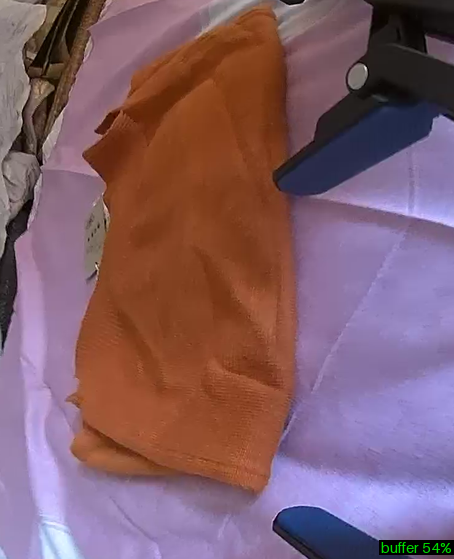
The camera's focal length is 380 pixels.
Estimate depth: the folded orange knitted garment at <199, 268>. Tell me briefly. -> Roughly 21.2 centimeters.
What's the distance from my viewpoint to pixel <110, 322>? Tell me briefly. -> I'd say 27.9 centimeters.
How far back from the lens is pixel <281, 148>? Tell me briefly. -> Approximately 19.6 centimeters.
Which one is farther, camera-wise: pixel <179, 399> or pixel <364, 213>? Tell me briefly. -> Pixel <179, 399> is deeper.
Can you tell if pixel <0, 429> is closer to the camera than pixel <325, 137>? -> No.
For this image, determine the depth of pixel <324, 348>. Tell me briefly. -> 16.5 centimeters, roughly.
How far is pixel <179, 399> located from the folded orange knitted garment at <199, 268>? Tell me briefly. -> They're about 7.4 centimeters apart.
